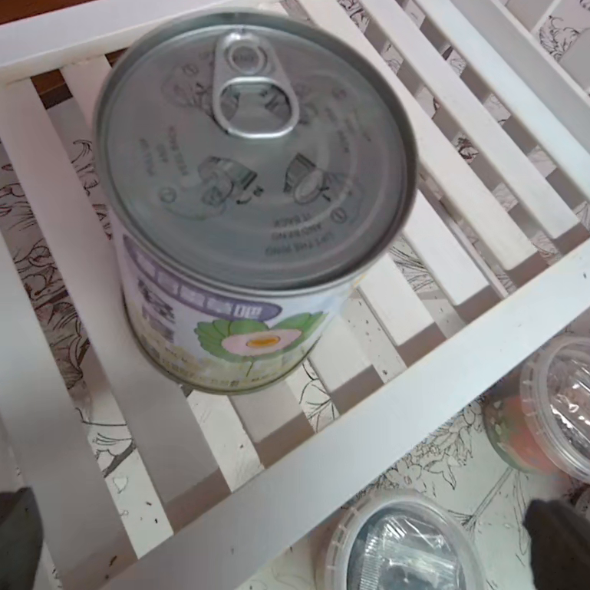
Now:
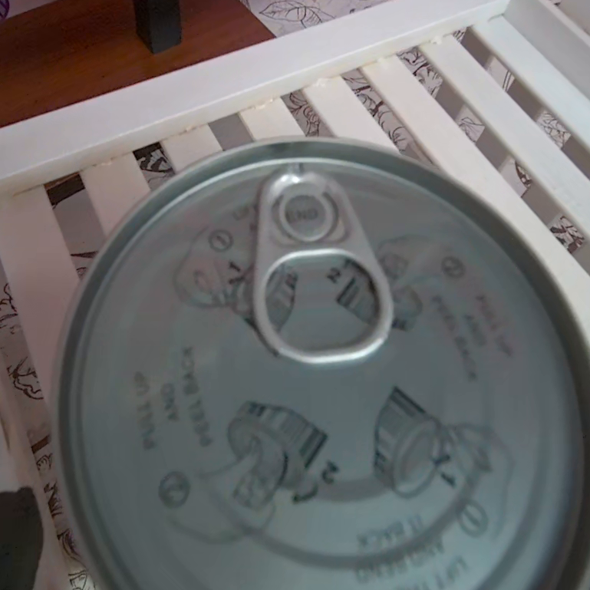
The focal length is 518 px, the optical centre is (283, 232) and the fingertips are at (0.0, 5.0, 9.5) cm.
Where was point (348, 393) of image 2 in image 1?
[270, 155]
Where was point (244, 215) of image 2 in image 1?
[205, 57]
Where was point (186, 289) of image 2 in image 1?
[169, 95]
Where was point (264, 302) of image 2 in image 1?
[219, 105]
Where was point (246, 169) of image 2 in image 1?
[206, 30]
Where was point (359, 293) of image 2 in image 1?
[279, 104]
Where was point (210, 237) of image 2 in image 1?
[184, 67]
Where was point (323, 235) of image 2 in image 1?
[257, 71]
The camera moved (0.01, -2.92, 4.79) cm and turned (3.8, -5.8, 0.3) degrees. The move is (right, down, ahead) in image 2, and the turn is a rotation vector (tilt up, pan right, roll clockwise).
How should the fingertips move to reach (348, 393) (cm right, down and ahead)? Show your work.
Same point in image 1: (270, 155)
Lens distortion: small, but non-square pixels can throw off triangulation
Depth ≈ 7.0 cm
Right of the camera ≈ 0.9 cm
Down from the camera ≈ 2.0 cm
From the fingertips = (right, down, depth) - fingertips = (0.9, 2.0, 7.0) - (0.0, 5.0, 9.5) = (0.9, -3.0, -2.5) cm
Between the fingers? no
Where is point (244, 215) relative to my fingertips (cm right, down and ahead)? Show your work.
Same point in image 1: (205, 57)
Lens distortion: small, but non-square pixels can throw off triangulation
Depth ≈ 8.2 cm
Right of the camera = (x - centre x) * depth / focal length = (244 - 283) * 8.2 / 518 = -0.6 cm
Down from the camera = (y - centre y) * depth / focal length = (215 - 232) * 8.2 / 518 = -0.3 cm
From the fingertips = (right, down, depth) - fingertips = (-0.6, -0.3, 8.2) - (0.0, 5.0, 9.5) = (-0.6, -5.3, -1.3) cm
Between the fingers? no
